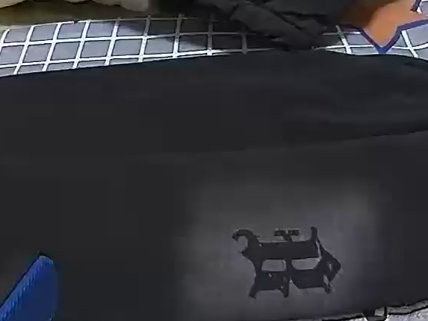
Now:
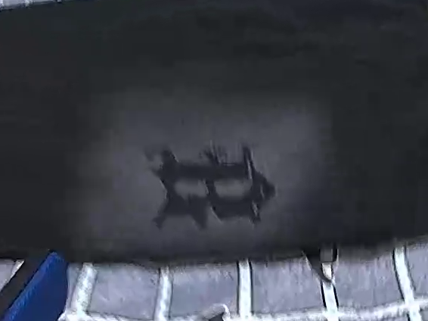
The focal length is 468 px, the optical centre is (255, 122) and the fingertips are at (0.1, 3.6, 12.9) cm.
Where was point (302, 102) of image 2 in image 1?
[350, 181]
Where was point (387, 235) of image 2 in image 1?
[424, 297]
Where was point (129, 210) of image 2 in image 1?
[229, 287]
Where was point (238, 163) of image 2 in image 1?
[307, 241]
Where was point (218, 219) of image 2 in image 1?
[299, 290]
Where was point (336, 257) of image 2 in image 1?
[387, 314]
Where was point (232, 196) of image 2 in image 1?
[306, 269]
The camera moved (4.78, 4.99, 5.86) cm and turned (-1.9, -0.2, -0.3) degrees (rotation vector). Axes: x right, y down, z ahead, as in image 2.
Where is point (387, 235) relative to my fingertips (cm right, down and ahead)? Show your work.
In image 1: (424, 297)
Lens distortion: too large to triangulate
Depth ≈ 23.4 cm
Right of the camera ≈ 6.9 cm
Down from the camera ≈ 5.9 cm
From the fingertips = (right, down, depth) − fingertips = (6.9, 5.9, 23.4) − (0.1, 3.6, 12.9) = (6.8, 2.3, 10.5) cm
Between the fingers? no
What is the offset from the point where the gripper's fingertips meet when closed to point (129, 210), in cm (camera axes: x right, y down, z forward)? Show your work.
In image 1: (229, 287)
Lens distortion: small
With the camera's turn undone = (229, 287) rotated by (1.9, 0.2, 0.3) degrees = (230, 270)
Shift in x = 230 − 129 = 101 px
Pixels from centre = 230 − 255 = -25 px
Depth = (focal length × move right − pixels from centre × move ahead) / shift = (468 × 4.78 − (-25) × 5.86) / 101 = (2237.04 − (-146.5)) / 101 = 2383.54 / 101 = 23.6 cm
Right of the camera ≈ -6.6 cm
Down from the camera ≈ 4.6 cm
From the fingertips = (right, down, depth) − fingertips = (-6.6, 4.6, 23.6) − (0.1, 3.6, 12.9) = (-6.7, 1.0, 10.7) cm
Between the fingers? no
